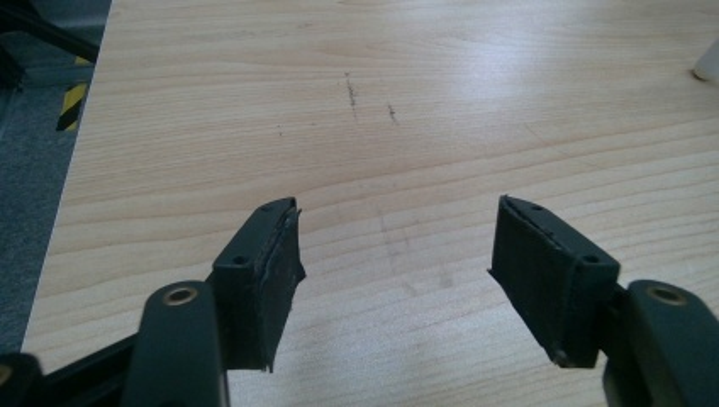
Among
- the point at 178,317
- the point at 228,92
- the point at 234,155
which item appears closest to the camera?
the point at 178,317

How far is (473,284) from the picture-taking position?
0.154 m

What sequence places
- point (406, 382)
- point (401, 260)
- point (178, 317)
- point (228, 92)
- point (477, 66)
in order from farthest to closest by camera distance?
point (477, 66), point (228, 92), point (401, 260), point (406, 382), point (178, 317)

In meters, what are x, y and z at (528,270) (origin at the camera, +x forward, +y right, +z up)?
(0.085, 0.040, -0.016)

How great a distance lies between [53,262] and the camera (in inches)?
6.00

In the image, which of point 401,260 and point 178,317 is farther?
point 401,260

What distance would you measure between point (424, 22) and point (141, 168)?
0.204 m

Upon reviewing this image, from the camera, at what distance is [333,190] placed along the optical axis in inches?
6.97

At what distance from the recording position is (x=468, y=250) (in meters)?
0.162

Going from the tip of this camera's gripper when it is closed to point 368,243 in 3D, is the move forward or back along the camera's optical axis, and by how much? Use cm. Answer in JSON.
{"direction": "forward", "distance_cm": 5.0}

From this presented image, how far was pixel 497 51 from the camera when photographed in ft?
0.793

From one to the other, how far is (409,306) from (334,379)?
40 mm

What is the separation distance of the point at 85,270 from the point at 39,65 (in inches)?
53.03

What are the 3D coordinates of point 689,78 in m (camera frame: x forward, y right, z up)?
(0.233, 0.212, 0.079)

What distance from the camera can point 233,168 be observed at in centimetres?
18.2

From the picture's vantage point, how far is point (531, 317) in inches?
3.35

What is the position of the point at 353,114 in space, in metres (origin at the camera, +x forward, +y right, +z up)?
(0.205, -0.002, 0.049)

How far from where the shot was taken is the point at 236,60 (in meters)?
0.228

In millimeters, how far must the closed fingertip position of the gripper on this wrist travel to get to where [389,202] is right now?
63

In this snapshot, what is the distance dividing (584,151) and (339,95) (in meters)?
0.138

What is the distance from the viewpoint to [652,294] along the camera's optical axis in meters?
0.064

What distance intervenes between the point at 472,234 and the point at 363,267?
0.171 feet

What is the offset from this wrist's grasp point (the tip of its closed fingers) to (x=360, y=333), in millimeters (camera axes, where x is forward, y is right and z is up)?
(29, -10, -44)

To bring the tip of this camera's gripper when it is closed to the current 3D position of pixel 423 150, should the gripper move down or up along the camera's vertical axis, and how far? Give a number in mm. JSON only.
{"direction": "up", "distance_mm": 34}

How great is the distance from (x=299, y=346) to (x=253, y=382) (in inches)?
0.78

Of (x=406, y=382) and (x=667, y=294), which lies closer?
(x=667, y=294)

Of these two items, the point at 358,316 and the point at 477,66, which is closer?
the point at 358,316
